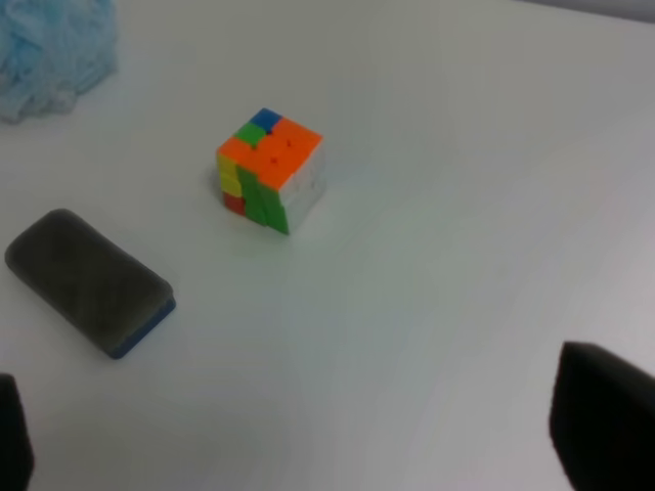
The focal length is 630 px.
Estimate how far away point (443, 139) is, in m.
0.508
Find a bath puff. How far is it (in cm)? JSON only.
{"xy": [54, 52], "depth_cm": 49.6}
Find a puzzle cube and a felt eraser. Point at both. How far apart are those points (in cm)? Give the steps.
Puzzle cube: pixel (271, 170), depth: about 42.1 cm
Felt eraser: pixel (88, 281), depth: about 41.5 cm
Gap across the image: about 14.0 cm
Depth gap = 42.1 - 41.5 = 0.6 cm
Straight-line distance = sqrt(gap across the image^2 + depth gap^2) = sqrt(14.0^2 + 0.6^2) = 14.0 cm
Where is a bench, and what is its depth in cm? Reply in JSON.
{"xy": [461, 205], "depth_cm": 47.1}
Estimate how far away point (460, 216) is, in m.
0.465
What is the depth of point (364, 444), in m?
0.372
